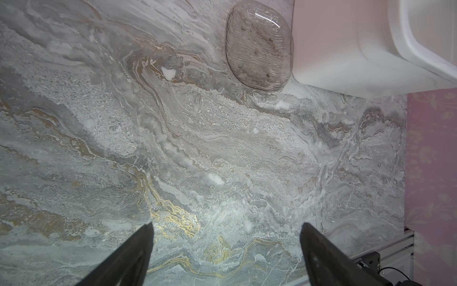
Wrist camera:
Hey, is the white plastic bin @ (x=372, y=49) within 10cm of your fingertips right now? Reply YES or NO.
NO.
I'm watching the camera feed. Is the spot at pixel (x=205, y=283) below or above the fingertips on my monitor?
Below.
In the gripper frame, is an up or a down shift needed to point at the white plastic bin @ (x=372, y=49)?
Up.
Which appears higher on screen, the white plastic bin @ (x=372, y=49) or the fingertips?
The white plastic bin @ (x=372, y=49).
